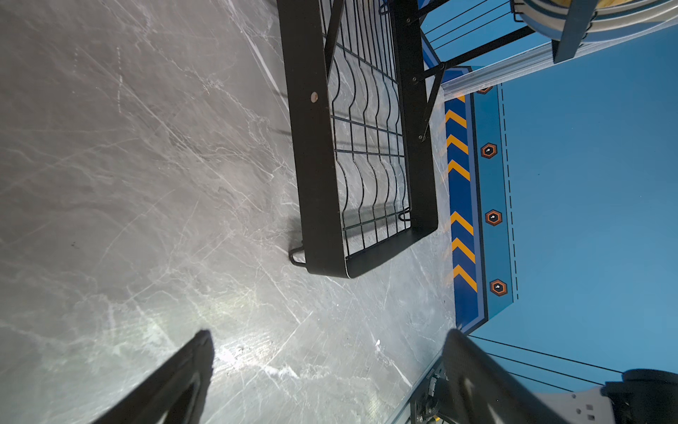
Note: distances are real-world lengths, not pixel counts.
The segment joining point (75, 127) and point (411, 63) has a length of 0.447 m.
In the depth comparison of point (411, 63) and point (275, 43), the closer one is point (275, 43).
The distance from the camera to point (75, 127) is 0.139 m.
Looking through the camera, point (180, 243) is about 0.177 m away.
The estimated distance from point (275, 43) to point (188, 25) is 0.089 m.
From the viewpoint of this photo, point (184, 136) is 0.183 m away.
